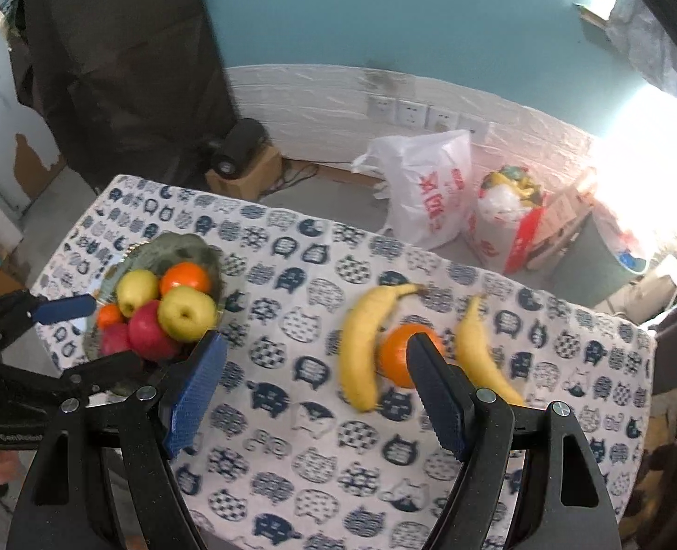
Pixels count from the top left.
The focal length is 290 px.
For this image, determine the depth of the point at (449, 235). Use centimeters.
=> Around 78.8 cm.
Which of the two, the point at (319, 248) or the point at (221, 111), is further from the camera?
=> The farther one is the point at (221, 111).
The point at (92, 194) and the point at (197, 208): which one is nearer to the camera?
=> Looks like the point at (197, 208).
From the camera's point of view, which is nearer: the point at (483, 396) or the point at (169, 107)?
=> The point at (483, 396) is in front.
